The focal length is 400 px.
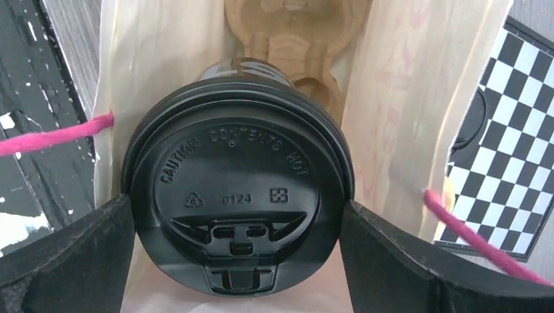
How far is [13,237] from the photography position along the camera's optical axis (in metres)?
0.337

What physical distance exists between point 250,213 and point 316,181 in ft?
0.086

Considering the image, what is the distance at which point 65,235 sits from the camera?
0.318 ft

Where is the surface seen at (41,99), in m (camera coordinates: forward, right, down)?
(0.318, -0.200, -0.048)

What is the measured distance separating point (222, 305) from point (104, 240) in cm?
6.7

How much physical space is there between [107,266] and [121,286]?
1.7 cm

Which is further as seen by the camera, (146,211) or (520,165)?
(520,165)

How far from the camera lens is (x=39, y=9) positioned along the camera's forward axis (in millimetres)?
303

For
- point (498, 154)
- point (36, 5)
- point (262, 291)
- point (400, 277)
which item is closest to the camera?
point (400, 277)

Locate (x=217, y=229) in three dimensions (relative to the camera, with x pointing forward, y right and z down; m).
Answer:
(0.142, -0.022, 0.027)

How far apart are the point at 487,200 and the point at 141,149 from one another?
23.02 inches

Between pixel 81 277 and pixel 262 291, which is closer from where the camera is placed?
pixel 81 277

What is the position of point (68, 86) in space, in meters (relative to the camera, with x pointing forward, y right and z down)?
(0.327, -0.180, -0.060)

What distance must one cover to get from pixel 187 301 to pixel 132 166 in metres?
0.061

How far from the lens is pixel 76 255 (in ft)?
0.293

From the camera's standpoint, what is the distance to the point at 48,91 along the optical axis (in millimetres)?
320

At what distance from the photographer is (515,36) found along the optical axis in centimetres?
52.3

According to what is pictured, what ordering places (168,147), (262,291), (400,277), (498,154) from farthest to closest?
(498,154) → (262,291) → (168,147) → (400,277)

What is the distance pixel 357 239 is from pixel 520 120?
0.556 m

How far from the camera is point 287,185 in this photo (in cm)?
13.8

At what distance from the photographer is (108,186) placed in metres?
0.141

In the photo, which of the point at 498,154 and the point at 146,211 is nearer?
the point at 146,211

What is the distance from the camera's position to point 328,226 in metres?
0.144
